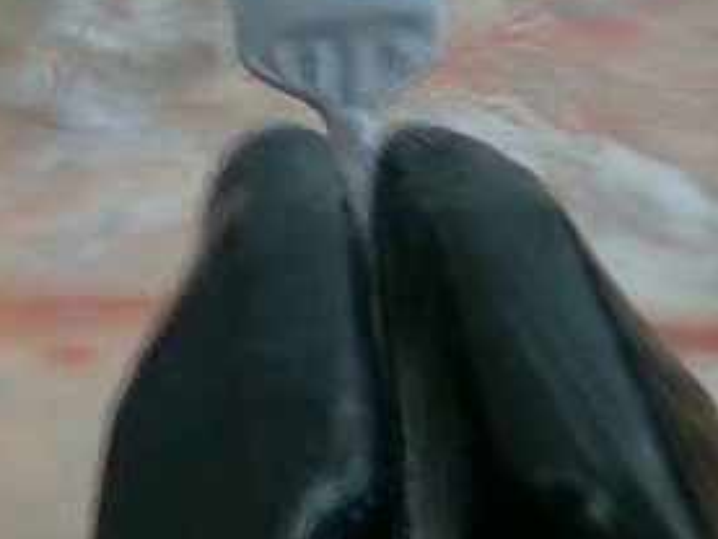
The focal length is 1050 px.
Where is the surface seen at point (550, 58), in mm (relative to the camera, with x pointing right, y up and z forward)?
(83, 94, 473)

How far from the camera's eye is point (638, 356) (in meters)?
0.072

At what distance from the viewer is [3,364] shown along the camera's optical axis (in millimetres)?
292

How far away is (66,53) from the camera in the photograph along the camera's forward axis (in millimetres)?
508

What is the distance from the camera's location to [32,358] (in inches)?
11.58

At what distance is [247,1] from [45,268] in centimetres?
24.3

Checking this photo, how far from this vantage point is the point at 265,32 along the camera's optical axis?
0.376 feet

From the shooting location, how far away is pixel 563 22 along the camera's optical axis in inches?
20.01

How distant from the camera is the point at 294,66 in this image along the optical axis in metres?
0.113

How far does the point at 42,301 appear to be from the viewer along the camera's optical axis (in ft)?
1.049

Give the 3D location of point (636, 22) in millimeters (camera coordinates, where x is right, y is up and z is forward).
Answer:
(128, 116, 505)

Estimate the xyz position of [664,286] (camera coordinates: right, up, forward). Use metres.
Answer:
(0.087, -0.005, 0.315)

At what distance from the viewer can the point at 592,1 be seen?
0.532m
